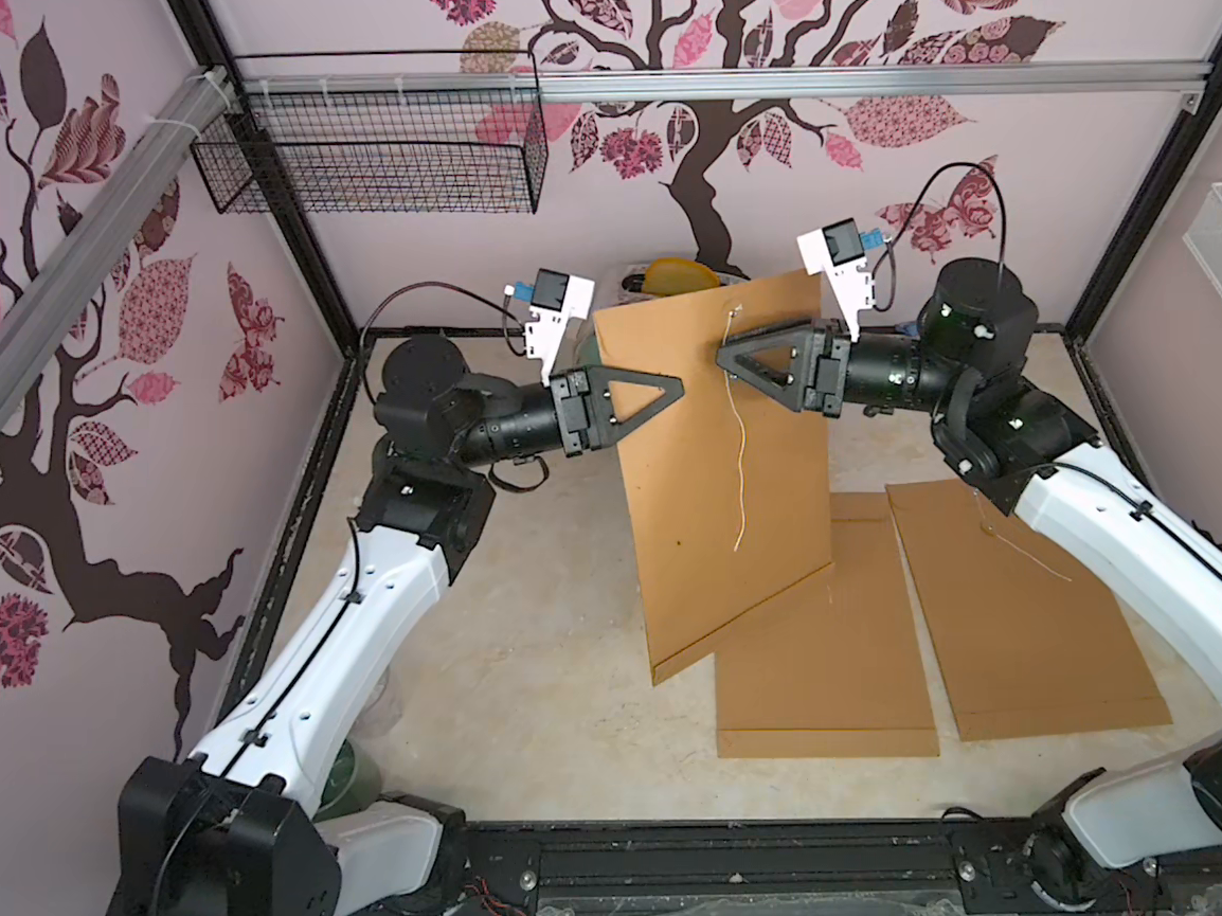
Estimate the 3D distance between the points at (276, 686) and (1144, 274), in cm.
120.3
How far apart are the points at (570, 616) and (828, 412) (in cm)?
50.1
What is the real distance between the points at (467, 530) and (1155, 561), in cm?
45.8
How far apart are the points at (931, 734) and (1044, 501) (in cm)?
44.3
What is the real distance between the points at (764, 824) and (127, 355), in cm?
80.8
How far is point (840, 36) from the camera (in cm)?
92.1
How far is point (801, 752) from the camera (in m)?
0.831
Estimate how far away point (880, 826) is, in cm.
79.9
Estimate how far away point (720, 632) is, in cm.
70.7
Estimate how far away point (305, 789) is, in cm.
42.3
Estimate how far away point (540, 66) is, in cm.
92.4
